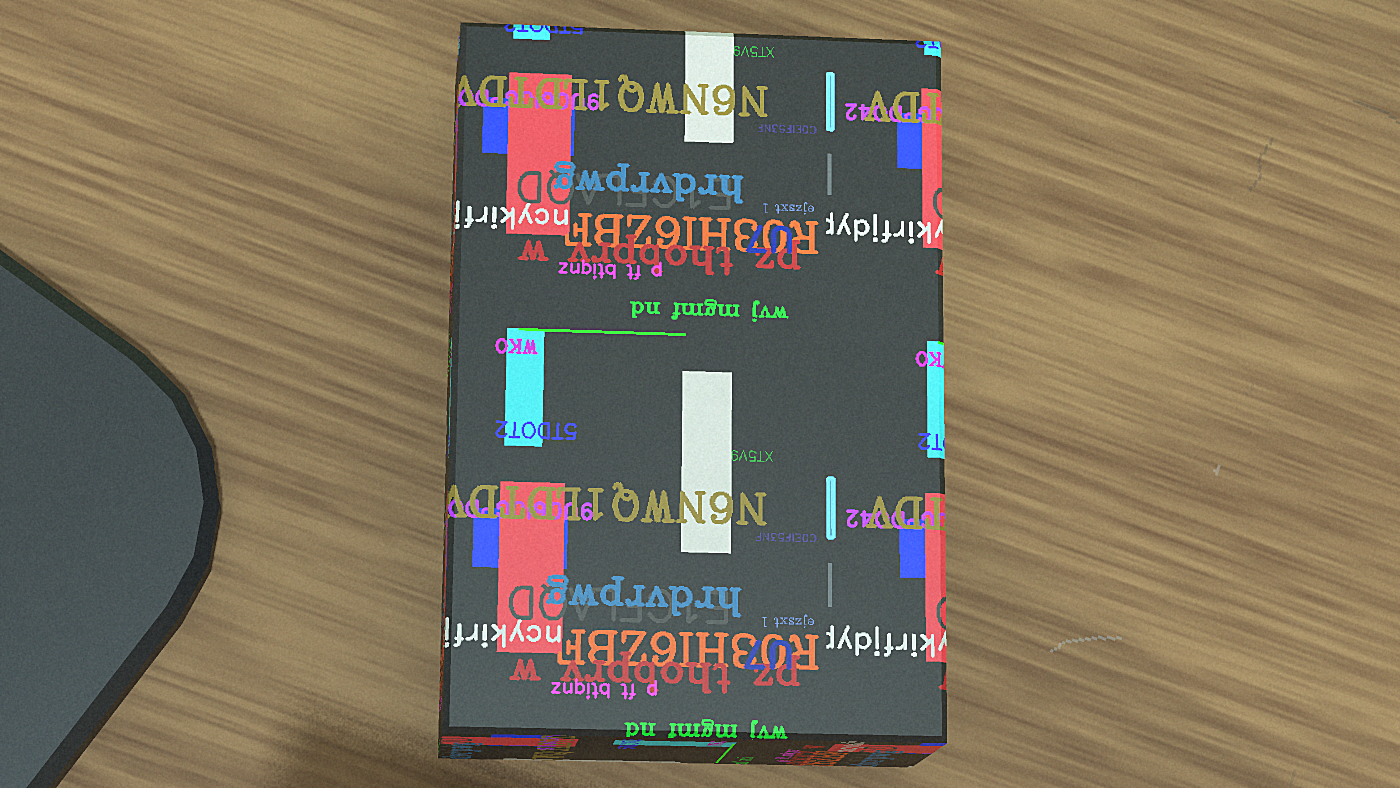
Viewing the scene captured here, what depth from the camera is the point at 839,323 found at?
426 mm

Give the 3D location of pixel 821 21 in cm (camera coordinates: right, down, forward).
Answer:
(1.7, -5.3, 46.7)

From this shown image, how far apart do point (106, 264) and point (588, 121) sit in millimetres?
72

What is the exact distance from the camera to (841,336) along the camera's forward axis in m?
0.426

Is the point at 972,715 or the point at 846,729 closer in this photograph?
the point at 846,729

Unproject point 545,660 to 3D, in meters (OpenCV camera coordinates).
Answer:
(-0.020, 0.034, 0.412)

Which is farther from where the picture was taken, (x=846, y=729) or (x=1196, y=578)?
(x=1196, y=578)

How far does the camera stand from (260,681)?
43.8 centimetres

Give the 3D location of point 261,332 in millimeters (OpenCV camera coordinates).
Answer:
(-60, -8, 448)

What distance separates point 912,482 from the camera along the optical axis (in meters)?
0.422

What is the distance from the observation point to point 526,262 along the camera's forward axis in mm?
424

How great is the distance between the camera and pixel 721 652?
415mm

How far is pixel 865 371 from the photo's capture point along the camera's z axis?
1.394 ft

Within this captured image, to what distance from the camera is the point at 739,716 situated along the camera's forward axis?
41.3 centimetres

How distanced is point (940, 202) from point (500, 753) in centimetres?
9.3

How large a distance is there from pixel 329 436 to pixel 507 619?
4.8 centimetres

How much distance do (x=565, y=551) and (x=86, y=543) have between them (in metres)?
0.065

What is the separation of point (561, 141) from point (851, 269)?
0.136 feet

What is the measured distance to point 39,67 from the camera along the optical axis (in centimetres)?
45.4

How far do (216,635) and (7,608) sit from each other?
2.9 cm
